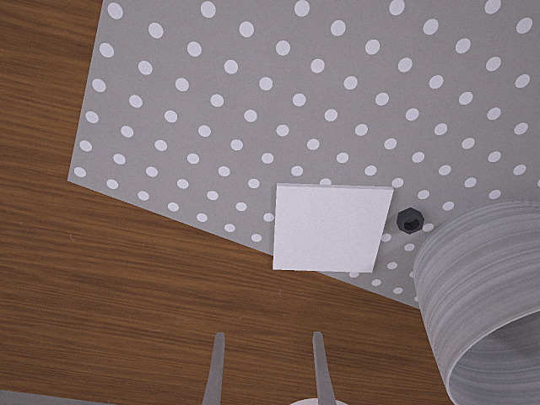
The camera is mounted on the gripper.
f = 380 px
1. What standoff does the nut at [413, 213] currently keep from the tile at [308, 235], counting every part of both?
1 cm
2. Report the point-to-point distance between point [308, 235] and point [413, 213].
8 cm
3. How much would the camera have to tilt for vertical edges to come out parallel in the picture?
55 deg
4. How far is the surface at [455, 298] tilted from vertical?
2 deg
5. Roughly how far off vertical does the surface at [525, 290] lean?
1 deg
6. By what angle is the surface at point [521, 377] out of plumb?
2 deg
